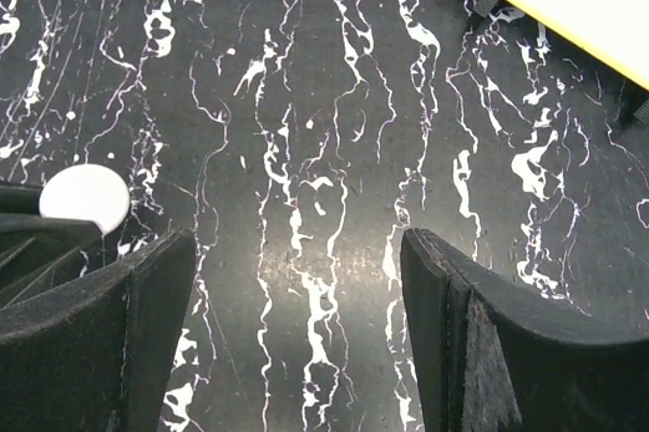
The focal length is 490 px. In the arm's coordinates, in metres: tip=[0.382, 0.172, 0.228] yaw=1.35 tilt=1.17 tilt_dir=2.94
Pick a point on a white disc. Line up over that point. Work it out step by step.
White disc: at (86, 191)
Spot straight below the gripper: (317, 290)
Offset right in the image: about -0.134 m
Offset up in the image: about 0.052 m
Image right, in the arm's axes = (cos(yaw), sin(yaw)) = (cos(1.35), sin(1.35)) = (0.219, 0.976)
Image up, in the arm's axes = (-sin(yaw), cos(yaw)) = (-0.976, 0.219)
Move = offset right * image right + offset up * image up = -0.134 * (0.219, 0.976) + 0.052 * (-0.976, 0.219) = (-0.080, -0.119) m
Goal = tip + move = (0.382, 0.172) + (-0.080, -0.119) = (0.302, 0.053) m
Length of the move = sqrt((-0.080)^2 + (-0.119)^2) = 0.143 m
Lined up already (within 0.02 m)? 0.143 >= 0.02, so no
